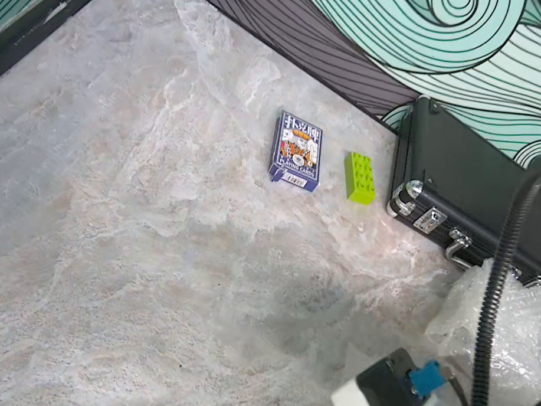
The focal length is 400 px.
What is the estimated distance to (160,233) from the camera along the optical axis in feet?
1.286

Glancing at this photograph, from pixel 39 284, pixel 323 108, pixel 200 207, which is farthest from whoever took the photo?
pixel 323 108

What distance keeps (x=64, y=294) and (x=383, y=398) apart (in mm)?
267

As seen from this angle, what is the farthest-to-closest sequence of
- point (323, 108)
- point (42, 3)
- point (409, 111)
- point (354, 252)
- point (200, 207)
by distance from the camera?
point (409, 111)
point (323, 108)
point (42, 3)
point (354, 252)
point (200, 207)

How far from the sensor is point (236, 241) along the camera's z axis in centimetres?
41.5

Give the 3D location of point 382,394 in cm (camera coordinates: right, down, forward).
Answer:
(6.0, 9.7, 19.7)

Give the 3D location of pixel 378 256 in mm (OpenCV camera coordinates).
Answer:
(134, 63, 472)

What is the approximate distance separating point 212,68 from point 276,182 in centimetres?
16.8

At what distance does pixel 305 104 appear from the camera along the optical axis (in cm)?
57.9

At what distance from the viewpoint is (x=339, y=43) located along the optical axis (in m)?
0.623

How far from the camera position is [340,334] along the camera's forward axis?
0.396 metres

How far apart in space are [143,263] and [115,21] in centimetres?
29.5

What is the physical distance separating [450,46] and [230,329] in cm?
48.4

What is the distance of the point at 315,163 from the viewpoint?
0.498 meters

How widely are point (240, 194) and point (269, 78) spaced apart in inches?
7.84

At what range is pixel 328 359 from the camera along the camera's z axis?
0.377m

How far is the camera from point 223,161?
1.529 ft

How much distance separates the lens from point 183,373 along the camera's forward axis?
331 mm

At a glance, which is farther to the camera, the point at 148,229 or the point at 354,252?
the point at 354,252

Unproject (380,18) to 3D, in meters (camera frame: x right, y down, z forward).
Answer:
(0.159, -0.240, 0.581)

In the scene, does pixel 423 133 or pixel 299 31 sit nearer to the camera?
pixel 423 133

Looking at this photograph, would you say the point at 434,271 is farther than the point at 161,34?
No

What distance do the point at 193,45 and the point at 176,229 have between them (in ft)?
0.851
